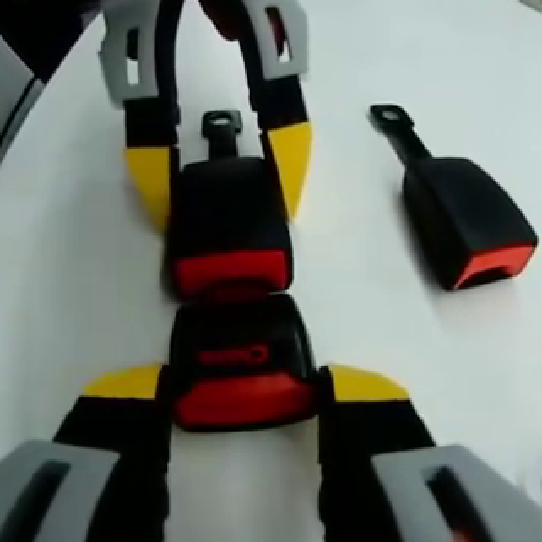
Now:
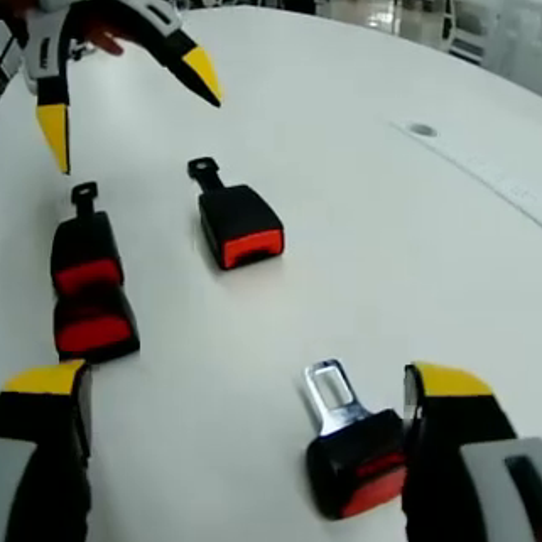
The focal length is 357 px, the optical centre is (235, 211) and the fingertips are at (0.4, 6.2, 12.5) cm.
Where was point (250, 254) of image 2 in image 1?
[489, 272]
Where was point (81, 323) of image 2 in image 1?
[230, 379]
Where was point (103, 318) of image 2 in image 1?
[267, 375]
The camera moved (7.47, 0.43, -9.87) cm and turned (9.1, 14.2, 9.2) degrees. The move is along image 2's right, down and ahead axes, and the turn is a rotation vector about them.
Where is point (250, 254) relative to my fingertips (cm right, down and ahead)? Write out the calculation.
Same point in image 1: (489, 272)
Lens distortion: too large to triangulate
Estimated depth ≈ 24.9 cm
Right of the camera = (x - centre x) * depth / focal length = (250 - 235) * 24.9 / 357 = 1.0 cm
Down from the camera = (y - centre y) * depth / focal length = (254 - 211) * 24.9 / 357 = 3.0 cm
From the fingertips = (right, down, depth) - fingertips = (1.0, 3.0, 24.9) - (0.4, 6.2, 12.5) = (0.6, -3.2, 12.4) cm
Between the fingers? no
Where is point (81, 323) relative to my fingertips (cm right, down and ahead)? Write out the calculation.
Same point in image 1: (230, 379)
Lens distortion: noticeable, but triangulation still works here
Without the rotation = (230, 379) rotated by (-9.1, -14.2, -9.2) degrees = (171, 466)
Shift in y = 466 - 323 = 143 px
Pixels from centre = 466 - 211 = 255 px
Depth = (focal length * move down - pixels from centre * move ahead) / shift = (357 * 0.43 - 255 * (-9.87)) / 143 = (153.51 - (-2516.85)) / 143 = 2670.36 / 143 = 18.7 cm
Right of the camera ≈ -8.9 cm
Down from the camera ≈ 6.5 cm
From the fingertips = (right, down, depth) - fingertips = (-8.9, 6.5, 18.7) - (0.4, 6.2, 12.5) = (-9.3, 0.3, 6.2) cm
Between the fingers? no
